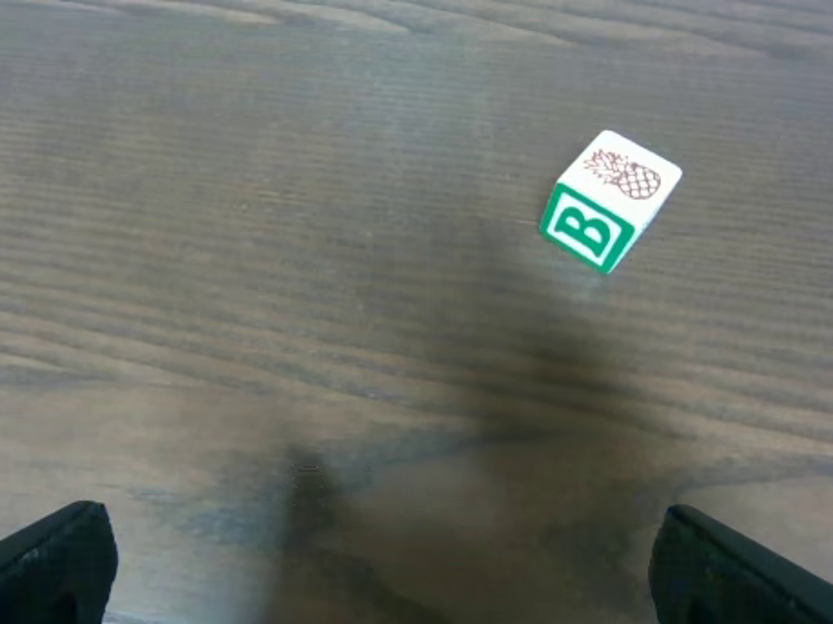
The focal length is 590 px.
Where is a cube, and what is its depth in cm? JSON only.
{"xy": [614, 187], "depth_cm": 18.8}
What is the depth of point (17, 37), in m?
0.273
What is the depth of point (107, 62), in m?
0.265
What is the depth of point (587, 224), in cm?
19.7
